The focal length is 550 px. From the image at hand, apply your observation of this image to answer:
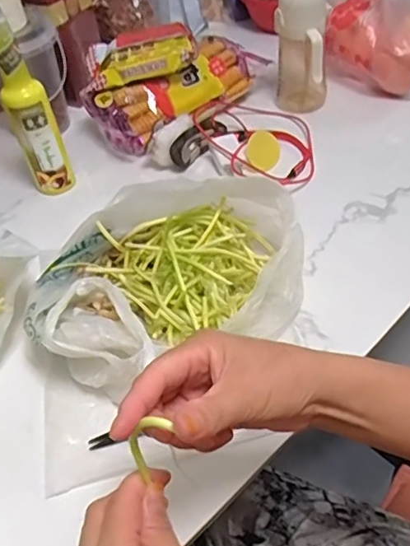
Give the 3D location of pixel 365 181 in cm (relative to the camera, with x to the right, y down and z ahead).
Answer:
(25.8, -14.6, 86.8)

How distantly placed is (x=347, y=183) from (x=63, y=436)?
0.60 m

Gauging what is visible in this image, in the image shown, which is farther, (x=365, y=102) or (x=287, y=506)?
(x=365, y=102)

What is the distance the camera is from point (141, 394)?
0.980ft

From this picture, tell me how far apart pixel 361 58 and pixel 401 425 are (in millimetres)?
629

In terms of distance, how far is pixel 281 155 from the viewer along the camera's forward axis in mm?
786

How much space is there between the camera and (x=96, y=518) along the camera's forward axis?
0.32 meters

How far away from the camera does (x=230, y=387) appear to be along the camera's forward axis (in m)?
0.30

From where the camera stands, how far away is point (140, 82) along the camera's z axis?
2.566ft

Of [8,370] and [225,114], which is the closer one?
[8,370]

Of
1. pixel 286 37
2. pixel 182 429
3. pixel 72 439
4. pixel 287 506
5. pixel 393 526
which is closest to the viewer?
pixel 182 429

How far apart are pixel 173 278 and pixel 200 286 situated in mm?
28

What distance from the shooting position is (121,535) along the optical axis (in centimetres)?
29.2

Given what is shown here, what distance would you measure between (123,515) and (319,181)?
69.2 cm

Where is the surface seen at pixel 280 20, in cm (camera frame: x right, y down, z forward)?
(10.3, -34.2, 75.2)

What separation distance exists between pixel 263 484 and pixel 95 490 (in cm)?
26.5

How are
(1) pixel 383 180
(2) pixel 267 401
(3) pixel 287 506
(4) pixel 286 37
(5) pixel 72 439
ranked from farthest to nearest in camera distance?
1. (1) pixel 383 180
2. (4) pixel 286 37
3. (3) pixel 287 506
4. (5) pixel 72 439
5. (2) pixel 267 401

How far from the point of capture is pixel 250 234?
1.992ft

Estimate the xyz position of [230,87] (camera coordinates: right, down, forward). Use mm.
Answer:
(39, -284, 852)

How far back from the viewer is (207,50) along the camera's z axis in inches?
33.16

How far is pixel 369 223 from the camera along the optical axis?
646 mm

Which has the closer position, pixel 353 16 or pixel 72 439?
pixel 72 439

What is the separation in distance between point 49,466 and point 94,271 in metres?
0.20
